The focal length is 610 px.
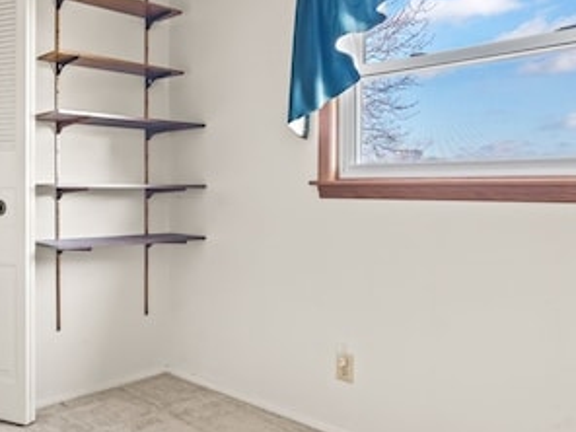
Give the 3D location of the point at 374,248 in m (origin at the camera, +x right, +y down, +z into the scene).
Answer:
(0.35, 0.14, 2.80)

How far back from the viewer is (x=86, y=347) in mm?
3245

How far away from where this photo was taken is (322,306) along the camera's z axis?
117 inches

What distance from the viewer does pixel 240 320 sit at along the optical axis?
331 cm

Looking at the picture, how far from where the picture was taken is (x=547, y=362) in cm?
238

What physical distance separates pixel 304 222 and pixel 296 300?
39cm

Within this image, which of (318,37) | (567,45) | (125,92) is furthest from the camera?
(125,92)

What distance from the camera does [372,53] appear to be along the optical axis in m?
2.88

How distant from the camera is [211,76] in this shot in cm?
341

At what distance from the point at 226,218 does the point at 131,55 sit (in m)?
1.11

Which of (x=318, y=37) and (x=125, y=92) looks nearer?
(x=318, y=37)

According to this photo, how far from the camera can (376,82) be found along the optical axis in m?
2.87

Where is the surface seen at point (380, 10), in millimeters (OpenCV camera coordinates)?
(364, -854, 2678)

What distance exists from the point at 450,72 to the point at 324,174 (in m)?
0.68

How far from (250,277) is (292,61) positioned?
1.12 m

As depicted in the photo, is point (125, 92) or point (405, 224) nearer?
point (405, 224)

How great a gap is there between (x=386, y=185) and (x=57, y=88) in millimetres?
1740

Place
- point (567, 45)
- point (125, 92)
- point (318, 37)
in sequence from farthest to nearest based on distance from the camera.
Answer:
1. point (125, 92)
2. point (318, 37)
3. point (567, 45)

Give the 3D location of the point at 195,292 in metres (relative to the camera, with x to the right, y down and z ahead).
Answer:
(-0.54, 0.45, 3.54)

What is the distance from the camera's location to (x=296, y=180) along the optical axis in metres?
3.06

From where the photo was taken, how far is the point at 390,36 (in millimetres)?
2834

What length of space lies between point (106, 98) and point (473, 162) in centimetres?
192
